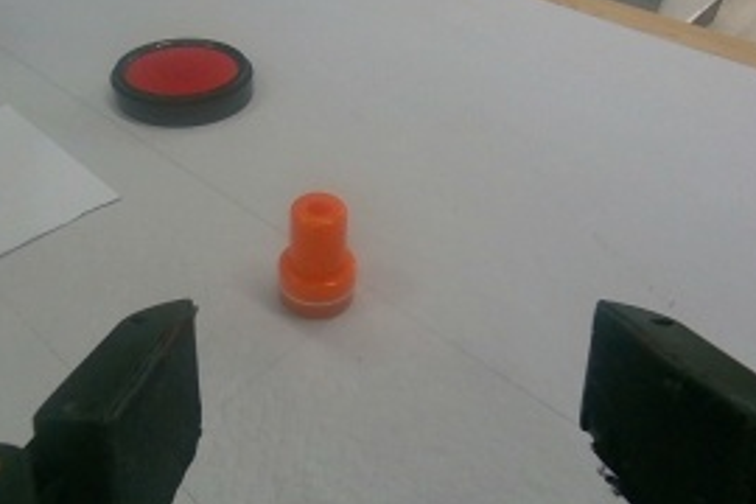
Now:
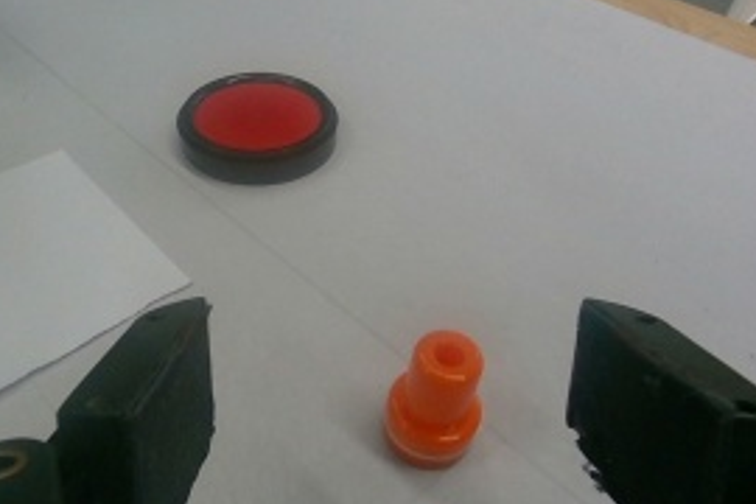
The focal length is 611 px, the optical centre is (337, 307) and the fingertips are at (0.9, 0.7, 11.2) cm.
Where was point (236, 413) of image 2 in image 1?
[155, 286]
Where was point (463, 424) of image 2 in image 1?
[340, 273]
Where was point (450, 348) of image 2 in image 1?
[319, 204]
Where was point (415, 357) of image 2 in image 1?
[293, 216]
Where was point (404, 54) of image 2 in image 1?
[318, 25]
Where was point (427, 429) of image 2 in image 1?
[309, 280]
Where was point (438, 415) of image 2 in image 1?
[317, 266]
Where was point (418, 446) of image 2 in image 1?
[304, 295]
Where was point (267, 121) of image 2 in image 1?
[189, 74]
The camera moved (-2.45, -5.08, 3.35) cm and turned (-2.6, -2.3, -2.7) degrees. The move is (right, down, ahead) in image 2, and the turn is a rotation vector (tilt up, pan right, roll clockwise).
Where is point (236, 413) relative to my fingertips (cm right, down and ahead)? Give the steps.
Same point in image 1: (155, 286)
Lens distortion: small
With the camera's turn undone = (155, 286) rotated by (2.6, 2.3, 2.7) degrees = (183, 251)
Shift in y = 251 - 413 = -162 px
Pixels from centre = 251 - 307 = -56 px
Depth = (focal length × move down - pixels from centre × move ahead) / shift = (611 × (-5.08) - (-56) × 3.35) / (-162) = (-3103.88 - (-187.6)) / (-162) = -2916.28 / (-162) = 18.0 cm
Right of the camera = (x - centre x) × depth / focal length = (236 - 337) × 18.0 / 611 = -3.0 cm
Down from the camera = (y - centre y) × depth / focal length = (413 - 307) × 18.0 / 611 = 3.1 cm
From the fingertips = (right, down, depth) - fingertips = (-3.0, 3.1, 18.0) - (0.9, 0.7, 11.2) = (-3.9, 2.4, 6.8) cm
If I closed now, would that point be between the fingertips? no
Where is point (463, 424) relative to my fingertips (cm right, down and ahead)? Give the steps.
Same point in image 1: (340, 273)
Lens distortion: small
With the camera's turn undone = (340, 273) rotated by (2.6, 2.3, 2.7) degrees = (367, 246)
Shift in y = 246 - 424 = -178 px
Pixels from centre = 246 - 307 = -61 px
Depth = (focal length × move down - pixels from centre × move ahead) / shift = (611 × (-5.08) - (-61) × 3.35) / (-178) = (-3103.88 - (-204.35)) / (-178) = -2899.53 / (-178) = 16.3 cm
Right of the camera = (x - centre x) × depth / focal length = (463 - 337) × 16.3 / 611 = 3.4 cm
Down from the camera = (y - centre y) × depth / focal length = (424 - 307) × 16.3 / 611 = 3.1 cm
From the fingertips = (right, down, depth) - fingertips = (3.4, 3.1, 16.3) - (0.9, 0.7, 11.2) = (2.5, 2.4, 5.1) cm
If I closed now, would that point be between the fingertips? no
